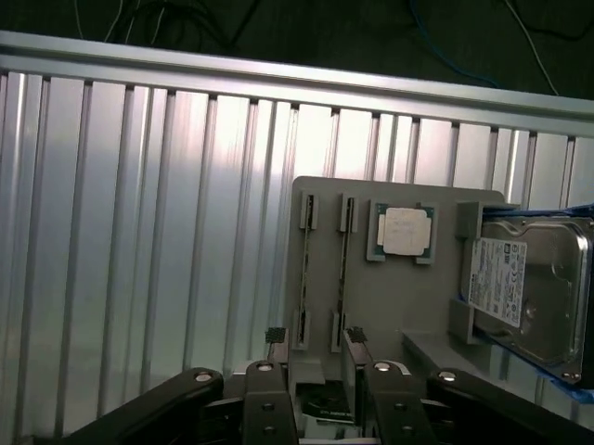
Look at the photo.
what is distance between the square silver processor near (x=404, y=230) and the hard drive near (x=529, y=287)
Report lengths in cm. around 11.3 cm
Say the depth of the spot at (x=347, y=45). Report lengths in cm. around 112.6 cm
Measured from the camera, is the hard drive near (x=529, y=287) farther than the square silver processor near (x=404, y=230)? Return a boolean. false
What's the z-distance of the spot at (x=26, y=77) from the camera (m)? around 0.346 m
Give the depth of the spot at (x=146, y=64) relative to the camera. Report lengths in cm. around 34.5 cm
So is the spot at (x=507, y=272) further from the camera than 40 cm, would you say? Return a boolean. false
